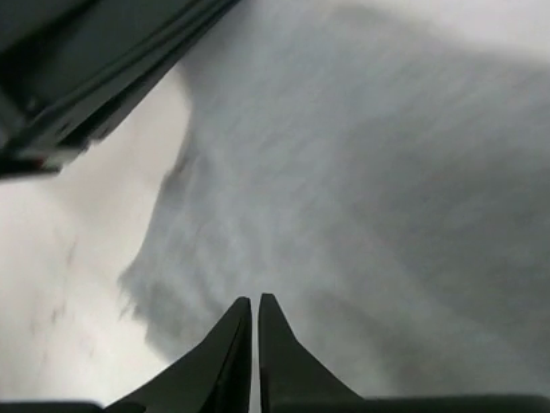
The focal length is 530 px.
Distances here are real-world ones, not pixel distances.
The straight-line distance between the spot at (6, 140) and the spot at (381, 122) is 0.12 meters.
Measured from the camera, the spot at (48, 15) is 0.15 meters away.
The direct distance between the spot at (48, 15) and the spot at (506, 81) works out to 0.14 meters.
